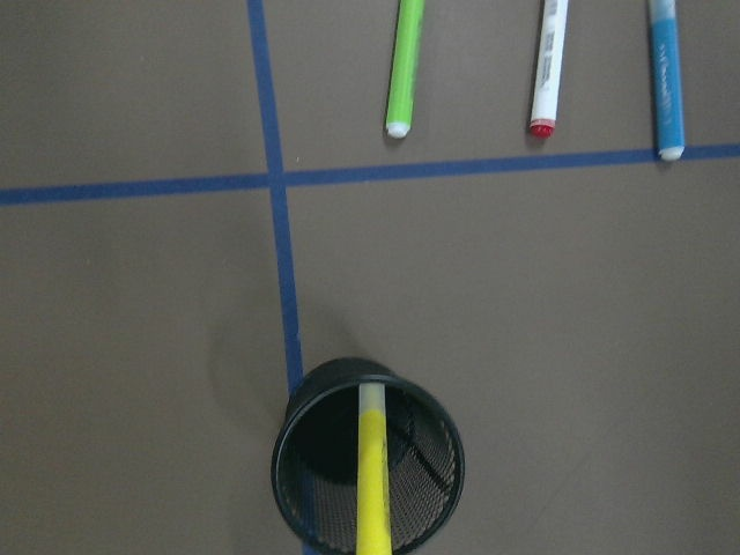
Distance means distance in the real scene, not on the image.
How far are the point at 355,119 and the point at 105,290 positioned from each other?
188 mm

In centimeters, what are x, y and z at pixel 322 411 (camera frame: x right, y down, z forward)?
(-3.0, 8.2, 33.5)

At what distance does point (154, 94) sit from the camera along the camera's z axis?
1.090 ft

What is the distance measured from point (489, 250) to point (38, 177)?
28.4cm

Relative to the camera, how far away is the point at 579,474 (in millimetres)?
360

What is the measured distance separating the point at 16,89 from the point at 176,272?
0.14m

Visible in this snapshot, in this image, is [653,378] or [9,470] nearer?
[9,470]

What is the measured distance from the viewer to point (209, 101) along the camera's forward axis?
1.104 ft

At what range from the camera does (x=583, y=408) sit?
0.36 meters

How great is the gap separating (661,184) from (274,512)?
0.34 meters

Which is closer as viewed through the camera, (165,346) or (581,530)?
(165,346)

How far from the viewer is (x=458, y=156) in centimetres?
35.5

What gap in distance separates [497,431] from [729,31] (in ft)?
1.09

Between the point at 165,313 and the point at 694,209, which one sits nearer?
the point at 165,313

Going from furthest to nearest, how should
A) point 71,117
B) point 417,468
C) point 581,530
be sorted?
point 581,530 > point 71,117 > point 417,468

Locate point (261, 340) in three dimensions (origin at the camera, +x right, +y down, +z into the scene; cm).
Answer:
(-6.8, 3.8, 33.6)

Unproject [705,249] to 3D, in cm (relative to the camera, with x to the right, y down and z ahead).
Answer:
(23.6, -2.1, 37.6)

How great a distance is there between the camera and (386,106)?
35.0cm

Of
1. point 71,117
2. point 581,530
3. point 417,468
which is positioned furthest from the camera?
point 581,530

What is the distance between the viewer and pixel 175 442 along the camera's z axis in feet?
1.08

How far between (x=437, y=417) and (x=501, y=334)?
10.9cm

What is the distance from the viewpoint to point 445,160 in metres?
0.35

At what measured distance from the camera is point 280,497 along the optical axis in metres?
0.24
